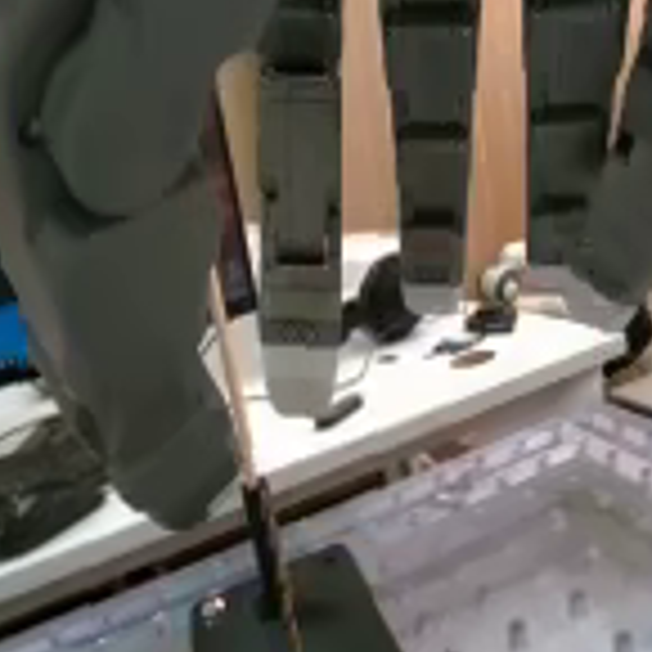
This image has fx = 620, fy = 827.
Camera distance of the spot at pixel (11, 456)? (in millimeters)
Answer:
857 millimeters.
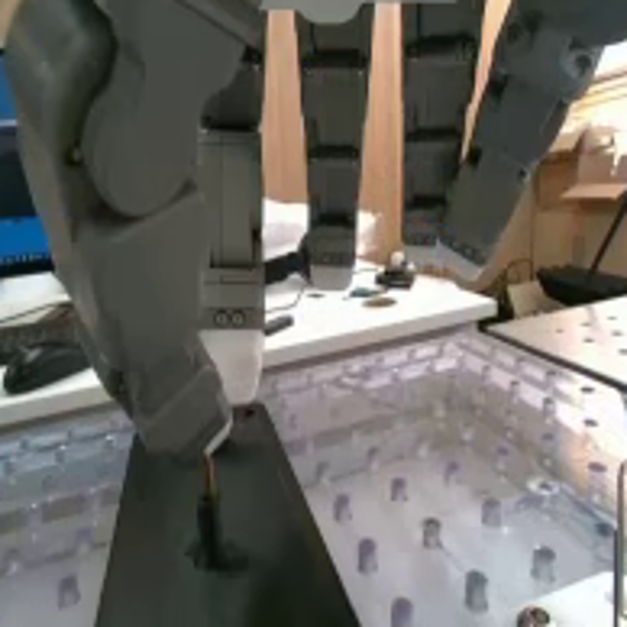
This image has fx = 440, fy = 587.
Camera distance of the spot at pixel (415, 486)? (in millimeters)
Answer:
180 millimeters.
